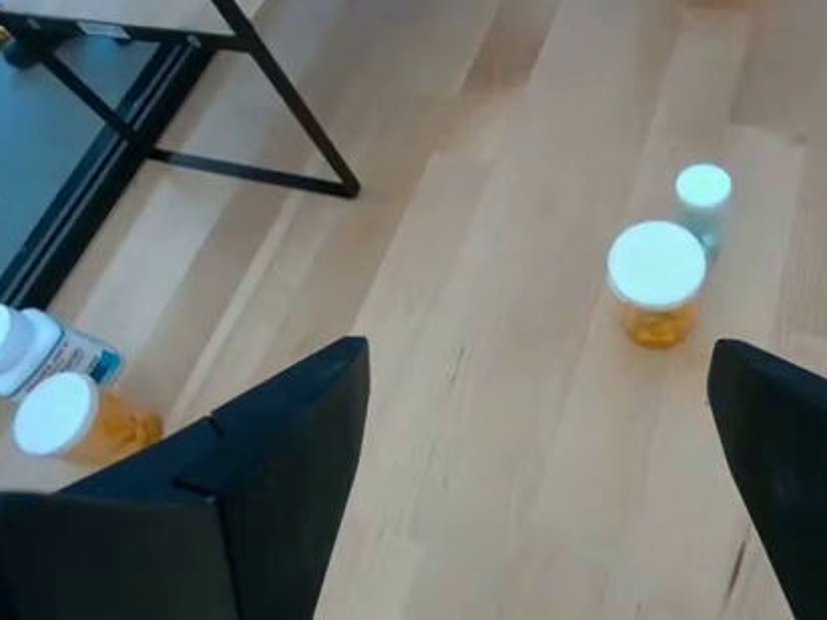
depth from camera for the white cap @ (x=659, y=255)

about 30.8cm

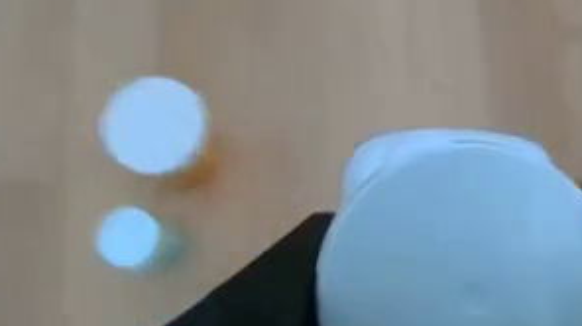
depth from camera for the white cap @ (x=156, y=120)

about 28.5cm

